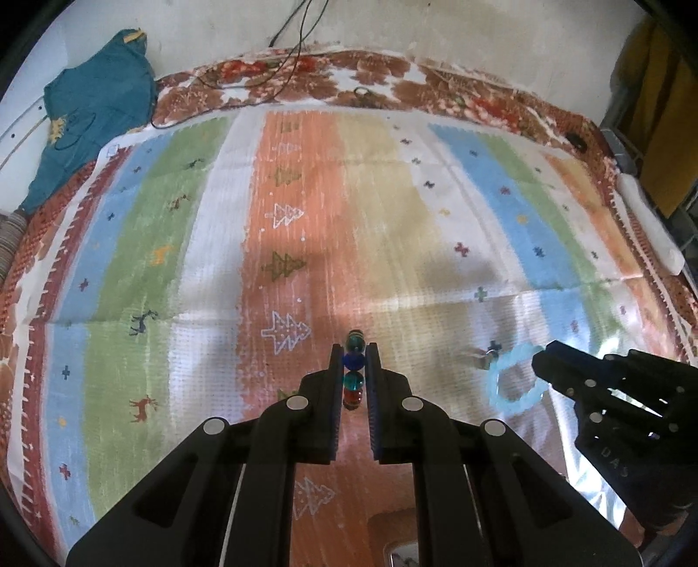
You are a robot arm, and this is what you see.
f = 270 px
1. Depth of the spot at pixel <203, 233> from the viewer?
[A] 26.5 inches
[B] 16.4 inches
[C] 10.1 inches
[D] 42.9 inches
C
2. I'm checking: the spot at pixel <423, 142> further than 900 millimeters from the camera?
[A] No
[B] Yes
A
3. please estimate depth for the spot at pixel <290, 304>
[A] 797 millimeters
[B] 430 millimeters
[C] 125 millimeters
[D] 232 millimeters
D
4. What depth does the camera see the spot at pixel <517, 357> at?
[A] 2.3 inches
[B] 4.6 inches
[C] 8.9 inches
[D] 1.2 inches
C
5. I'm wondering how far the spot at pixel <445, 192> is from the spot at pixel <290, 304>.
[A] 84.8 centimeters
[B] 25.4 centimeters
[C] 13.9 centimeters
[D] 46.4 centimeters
B
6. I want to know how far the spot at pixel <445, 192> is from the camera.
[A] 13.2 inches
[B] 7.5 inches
A
